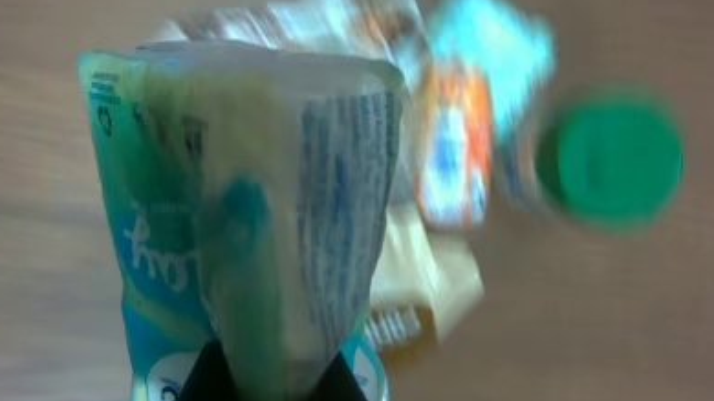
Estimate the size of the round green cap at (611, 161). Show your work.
Physical span: about 6.6 cm
Endpoints: (537, 161), (681, 161)
Span in pixels = 681 - 537 = 144 px
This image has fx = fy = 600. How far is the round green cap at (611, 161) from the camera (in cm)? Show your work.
Distance = focal length * physical span / span in pixels = 600 * 6.6 / 144 = 27.5 cm
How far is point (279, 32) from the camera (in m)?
0.321
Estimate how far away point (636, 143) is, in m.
0.277
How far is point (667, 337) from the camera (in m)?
0.376
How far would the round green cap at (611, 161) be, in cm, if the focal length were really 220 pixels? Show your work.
Distance = focal length * physical span / span in pixels = 220 * 6.6 / 144 = 10.1 cm
